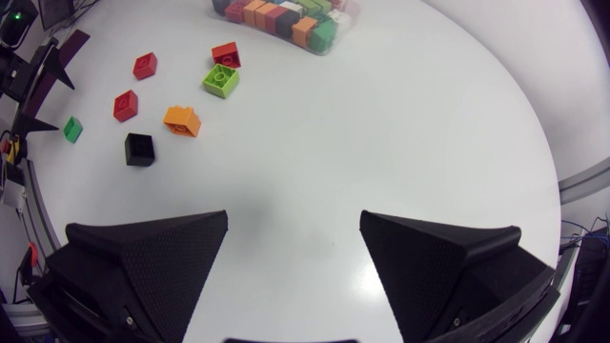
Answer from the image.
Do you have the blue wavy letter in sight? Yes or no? no
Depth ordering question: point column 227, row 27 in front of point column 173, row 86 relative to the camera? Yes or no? no
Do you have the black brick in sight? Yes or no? yes
